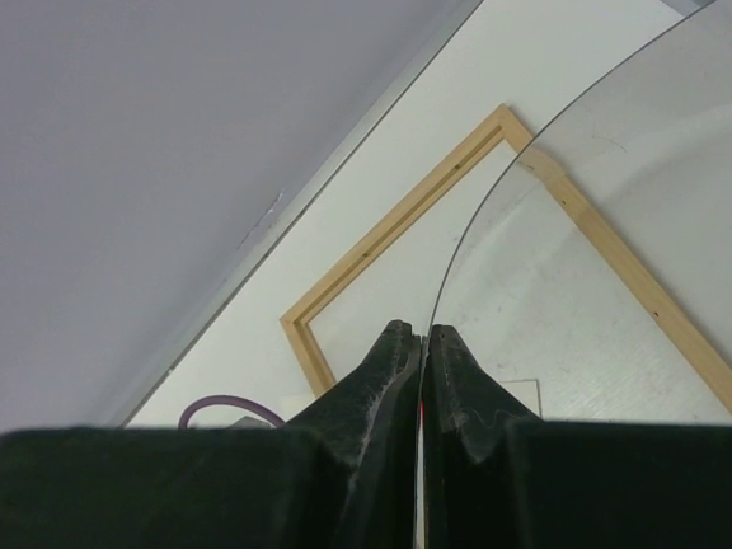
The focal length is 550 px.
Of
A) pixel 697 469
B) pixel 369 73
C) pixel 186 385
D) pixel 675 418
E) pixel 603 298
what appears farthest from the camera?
pixel 186 385

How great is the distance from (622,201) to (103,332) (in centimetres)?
59.7

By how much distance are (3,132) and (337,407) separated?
47.1cm

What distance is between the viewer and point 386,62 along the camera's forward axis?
58.1 cm

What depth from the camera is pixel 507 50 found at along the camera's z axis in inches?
20.65

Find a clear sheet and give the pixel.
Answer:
(684, 189)

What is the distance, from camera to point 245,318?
696 mm

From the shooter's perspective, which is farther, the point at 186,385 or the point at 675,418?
the point at 186,385

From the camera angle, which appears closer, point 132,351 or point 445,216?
point 445,216

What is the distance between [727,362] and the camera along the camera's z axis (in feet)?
1.242

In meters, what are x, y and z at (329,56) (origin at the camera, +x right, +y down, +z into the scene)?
(-0.034, -0.213, 0.542)

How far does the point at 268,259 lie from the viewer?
685 millimetres

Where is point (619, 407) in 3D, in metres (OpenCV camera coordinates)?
(0.203, 0.106, 0.421)

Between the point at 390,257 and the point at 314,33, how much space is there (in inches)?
8.94

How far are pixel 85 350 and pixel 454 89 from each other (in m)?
0.530

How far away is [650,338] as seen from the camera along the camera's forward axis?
1.356 ft

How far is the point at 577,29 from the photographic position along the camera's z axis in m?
0.483

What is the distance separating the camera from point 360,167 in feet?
2.024
